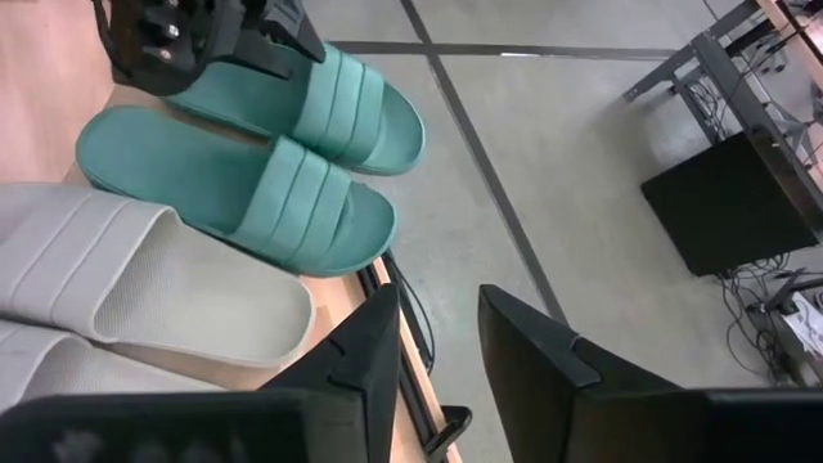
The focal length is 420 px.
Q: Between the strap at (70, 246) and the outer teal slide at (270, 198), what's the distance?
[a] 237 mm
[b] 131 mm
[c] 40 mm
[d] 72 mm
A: b
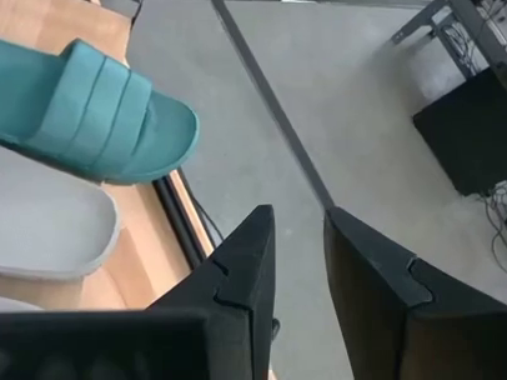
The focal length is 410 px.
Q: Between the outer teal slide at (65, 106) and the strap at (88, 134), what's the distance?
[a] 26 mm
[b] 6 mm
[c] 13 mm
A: a
